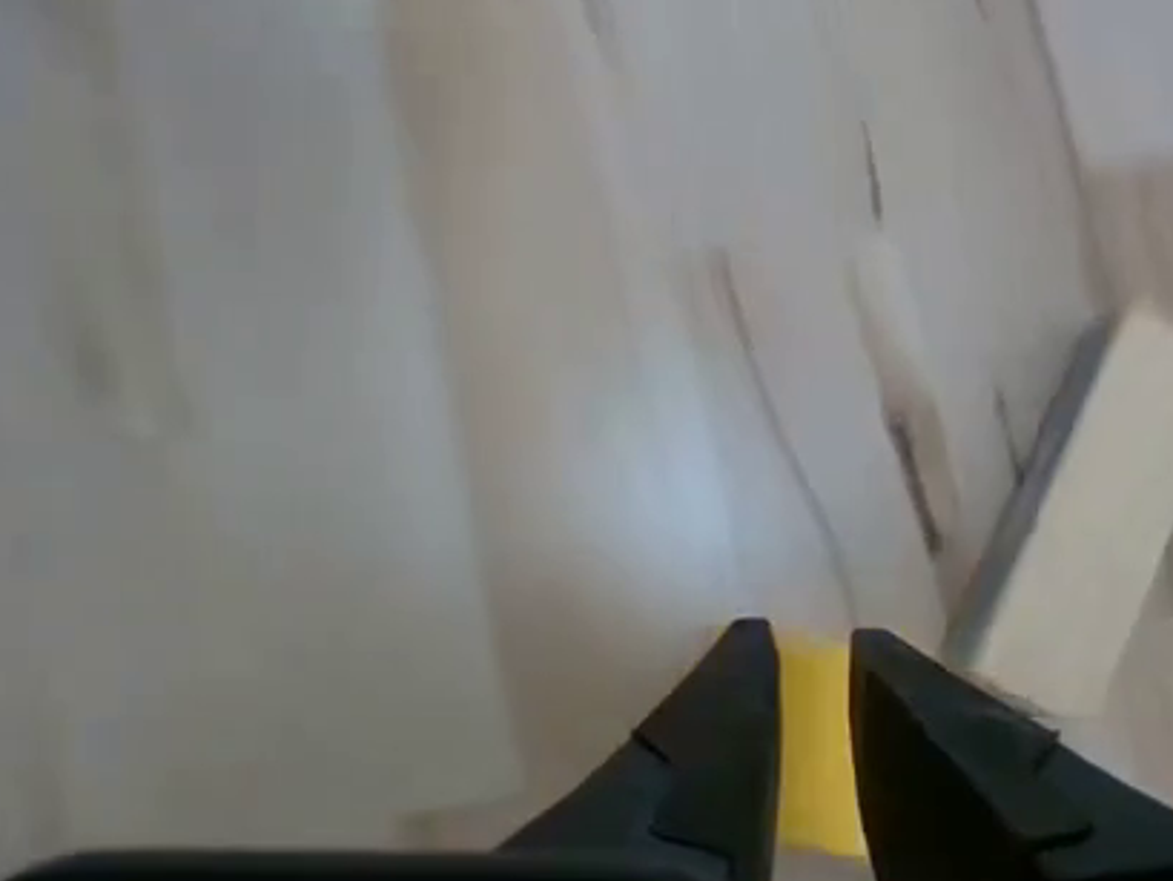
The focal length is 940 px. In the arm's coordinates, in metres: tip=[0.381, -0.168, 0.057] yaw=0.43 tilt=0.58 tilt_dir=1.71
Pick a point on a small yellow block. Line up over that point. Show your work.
Small yellow block: pixel (810, 759)
Spot straight below the gripper: (734, 675)
Error right in the picture ≈ 0.006 m
Error up in the picture ≈ -0.013 m
Picture right, in the arm's axes = (cos(yaw), sin(yaw)) = (cos(0.43), sin(0.43)) = (0.909, 0.417)
Picture up, in the arm's axes = (-sin(yaw), cos(yaw)) = (-0.417, 0.909)
Move = error right * picture right + error up * picture up = 0.006 * (0.909, 0.417) + (-0.013) * (-0.417, 0.909) = (0.011, -0.009) m
Goal = tip + move = (0.381, -0.168) + (0.011, -0.009) = (0.392, -0.177) m
Length of the move = sqrt(0.011^2 + (-0.009)^2) = 0.014 m
Lined up before the move (within 0.02 m)? 0.014 < 0.02, so yes
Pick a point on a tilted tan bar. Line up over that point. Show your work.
Tilted tan bar: pixel (1082, 486)
Spot straight below the gripper: (734, 675)
Error right in the picture ≈ 0.058 m
Error up in the picture ≈ 0.032 m
Picture right, in the arm's axes = (cos(yaw), sin(yaw)) = (cos(0.43), sin(0.43)) = (0.909, 0.417)
Picture up, in the arm's axes = (-sin(yaw), cos(yaw)) = (-0.417, 0.909)
Move = error right * picture right + error up * picture up = 0.058 * (0.909, 0.417) + 0.032 * (-0.417, 0.909) = (0.039, 0.053) m
Goal = tip + move = (0.381, -0.168) + (0.039, 0.053) = (0.420, -0.115) m
Length of the move = sqrt(0.039^2 + 0.053^2) = 0.066 m
Lined up before the move (within 0.02 m)? 0.066 >= 0.02, so no
